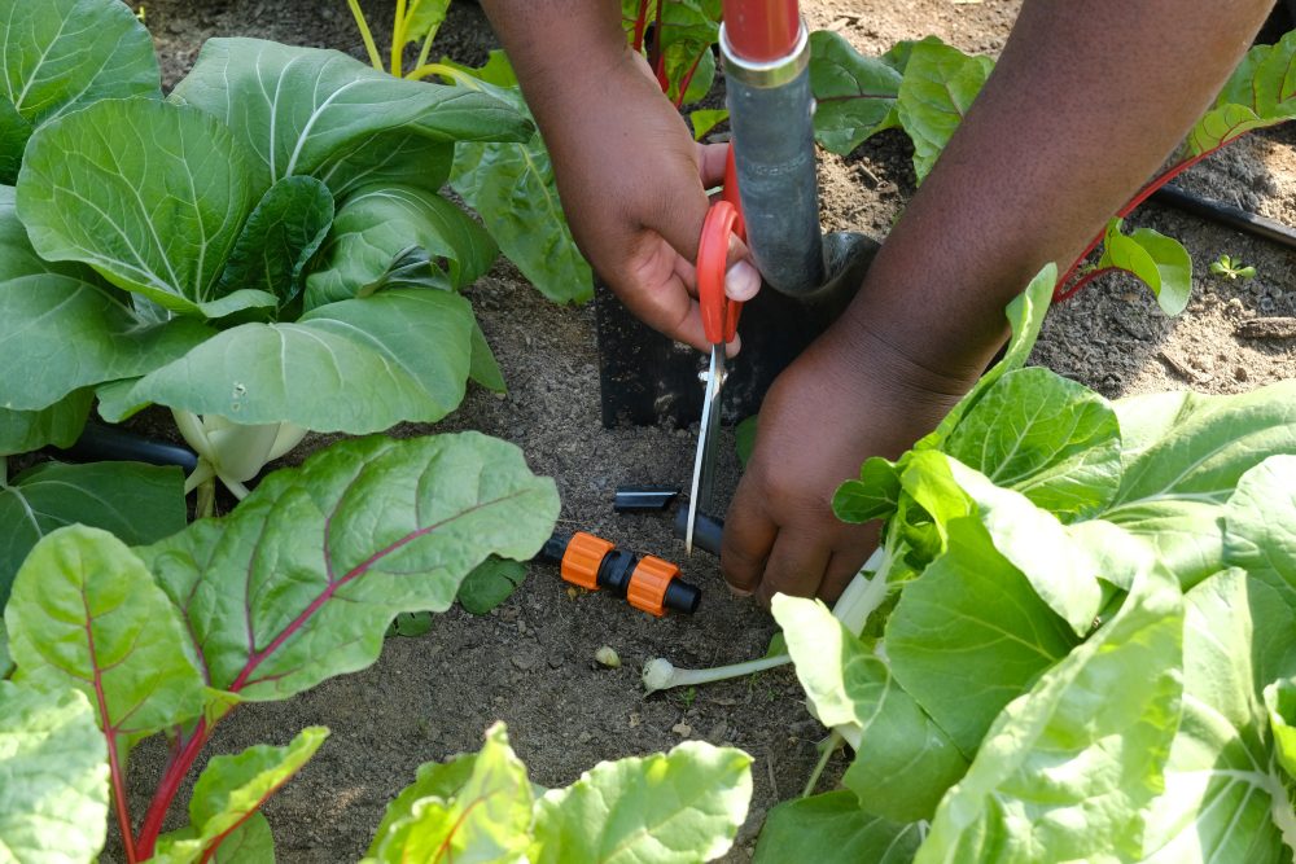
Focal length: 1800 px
estimated depth of the large green leaf at x=346, y=553 (cm): 68.7
true distance the orange and black coupling at x=621, y=573 to the metal pipe at x=775, y=147 (cm): 23.9
the metal pipe depth (cm): 67.4
measured depth of the orange and black coupling (cm): 82.9
